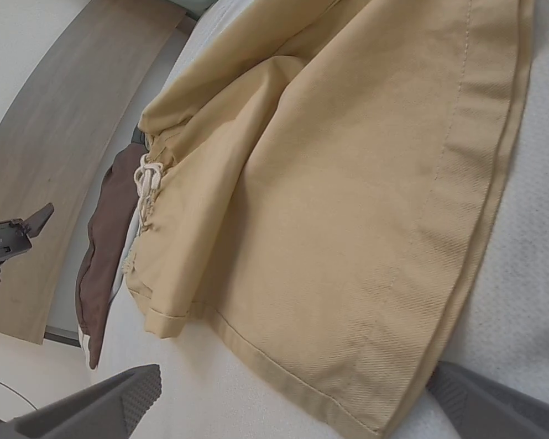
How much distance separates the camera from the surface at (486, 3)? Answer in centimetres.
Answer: 7.8cm
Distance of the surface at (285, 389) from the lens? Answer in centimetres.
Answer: 10.4cm
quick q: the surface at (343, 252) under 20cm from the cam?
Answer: yes
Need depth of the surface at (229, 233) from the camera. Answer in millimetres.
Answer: 171mm
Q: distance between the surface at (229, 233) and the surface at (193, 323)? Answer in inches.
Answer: 2.7in
